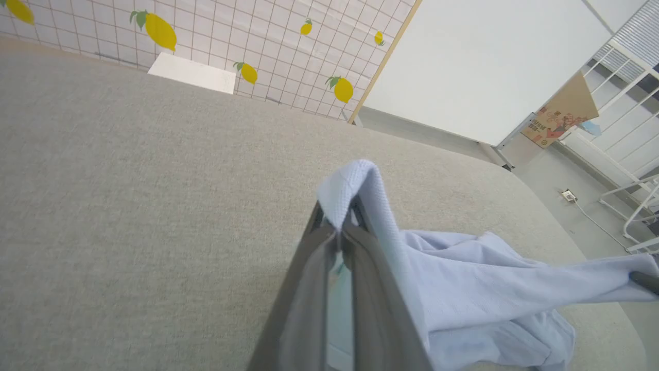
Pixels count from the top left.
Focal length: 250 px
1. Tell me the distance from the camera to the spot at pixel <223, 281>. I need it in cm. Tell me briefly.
Maybe 19.2 cm.
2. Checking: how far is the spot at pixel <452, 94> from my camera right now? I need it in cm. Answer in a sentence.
The spot at pixel <452, 94> sits about 119.2 cm away.
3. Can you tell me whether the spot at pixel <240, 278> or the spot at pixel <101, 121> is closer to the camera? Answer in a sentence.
The spot at pixel <240, 278> is closer to the camera.
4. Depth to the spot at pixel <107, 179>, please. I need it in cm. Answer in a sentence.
The spot at pixel <107, 179> sits about 20.7 cm away.
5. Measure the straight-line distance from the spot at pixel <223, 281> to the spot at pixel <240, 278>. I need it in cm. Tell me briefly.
Looks like 1.3 cm.
